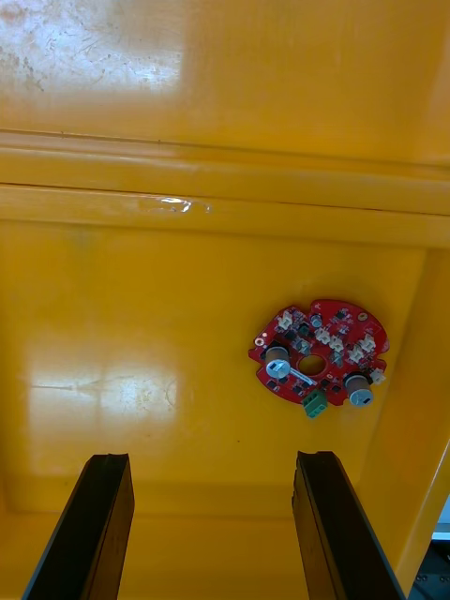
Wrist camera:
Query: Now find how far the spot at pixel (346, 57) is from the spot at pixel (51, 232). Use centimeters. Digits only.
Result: 19.5
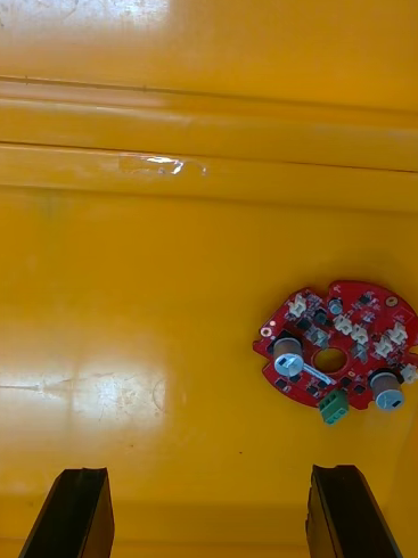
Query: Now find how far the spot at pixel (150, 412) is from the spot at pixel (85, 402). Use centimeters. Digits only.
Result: 4.0
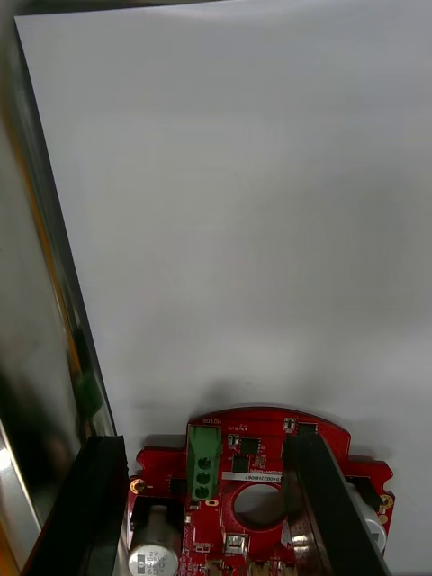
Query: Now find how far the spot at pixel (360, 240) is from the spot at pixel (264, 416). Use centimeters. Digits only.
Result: 6.2
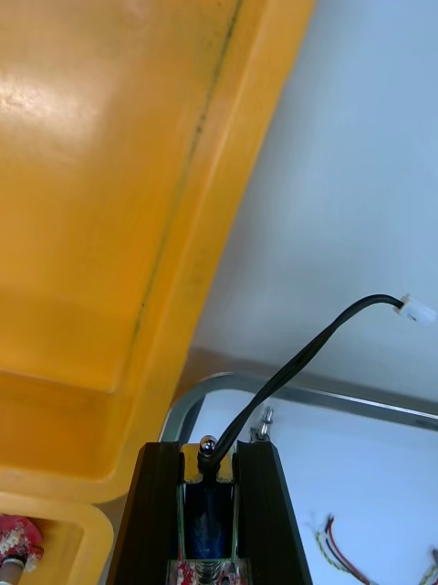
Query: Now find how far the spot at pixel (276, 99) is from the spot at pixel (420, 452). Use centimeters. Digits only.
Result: 29.8
